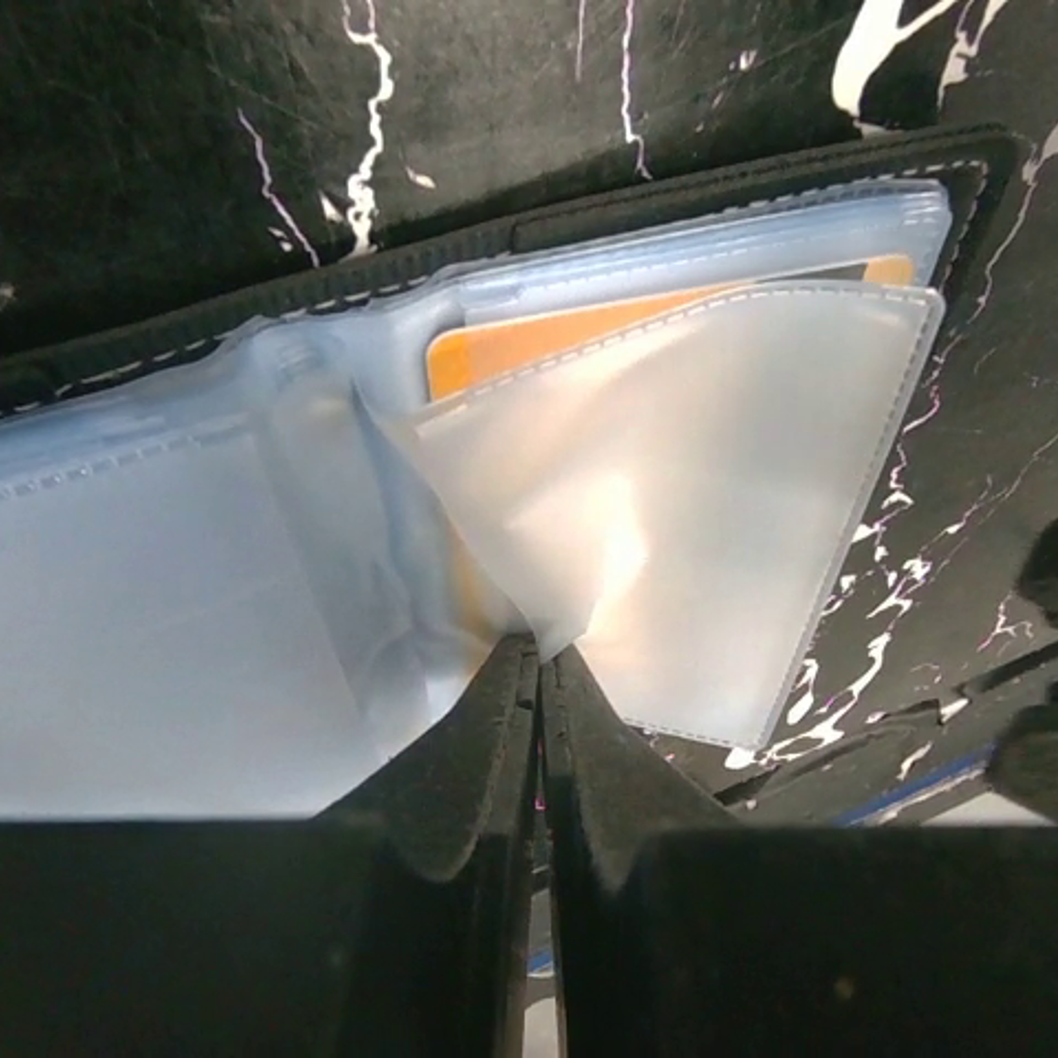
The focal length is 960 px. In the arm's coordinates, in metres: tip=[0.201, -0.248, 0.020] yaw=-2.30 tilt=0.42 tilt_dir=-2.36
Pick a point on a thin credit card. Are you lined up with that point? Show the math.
Thin credit card: at (481, 351)
Where the gripper would land: (522, 624)
Error right in the picture: about -0.007 m
Error up in the picture: about 0.065 m
Picture right, in the arm's axes = (cos(yaw), sin(yaw)) = (cos(-2.30), sin(-2.30)) = (-0.666, -0.746)
Picture up, in the arm's axes = (-sin(yaw), cos(yaw)) = (0.746, -0.666)
Move = error right * picture right + error up * picture up = -0.007 * (-0.666, -0.746) + 0.065 * (0.746, -0.666) = (0.053, -0.038) m
New position = tip + move = (0.201, -0.248) + (0.053, -0.038) = (0.254, -0.286) m
Distance to move = sqrt(0.053^2 + (-0.038)^2) = 0.065 m
Lined up (within 0.02 m)? 0.065 >= 0.02, so no
